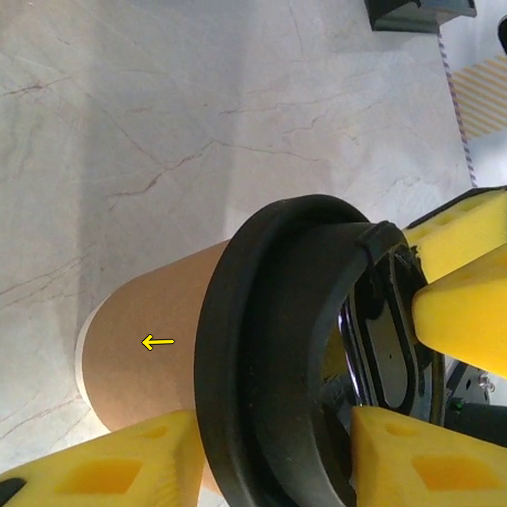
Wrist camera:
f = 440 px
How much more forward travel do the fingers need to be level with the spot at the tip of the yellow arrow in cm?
3.1
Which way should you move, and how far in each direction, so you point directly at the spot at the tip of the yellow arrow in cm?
left 3.5, then up 0.1
